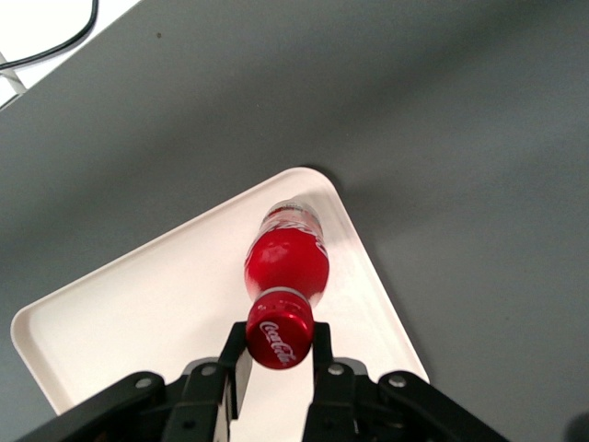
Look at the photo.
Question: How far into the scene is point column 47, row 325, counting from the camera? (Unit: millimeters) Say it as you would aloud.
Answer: three hundred fifty-seven millimetres

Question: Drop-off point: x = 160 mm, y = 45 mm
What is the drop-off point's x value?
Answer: 160 mm

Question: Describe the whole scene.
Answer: A pale tray with rounded corners rests on a plain grey surface, and a red Coca-Cola bottle with a red cap is on it. Two black gripper fingers come in from the bottom of the view, close to the cap. A black cable crosses a bright white area in the top left corner.

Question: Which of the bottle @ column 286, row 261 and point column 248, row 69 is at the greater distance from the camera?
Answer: point column 248, row 69

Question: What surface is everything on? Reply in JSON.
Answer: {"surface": "plain grey surface"}

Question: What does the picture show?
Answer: A red Coca-Cola bottle lies on a pale tray, with black gripper fingers reaching in from the bottom edge.

